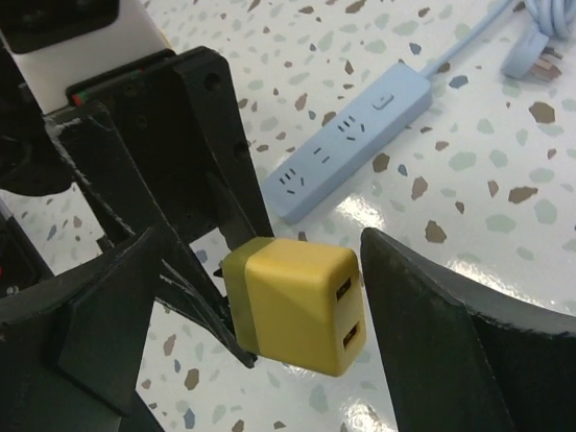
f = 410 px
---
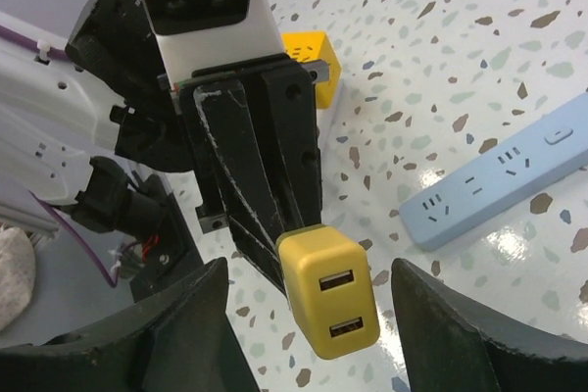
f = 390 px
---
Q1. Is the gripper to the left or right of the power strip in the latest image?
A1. left

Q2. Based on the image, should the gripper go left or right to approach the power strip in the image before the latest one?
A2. right

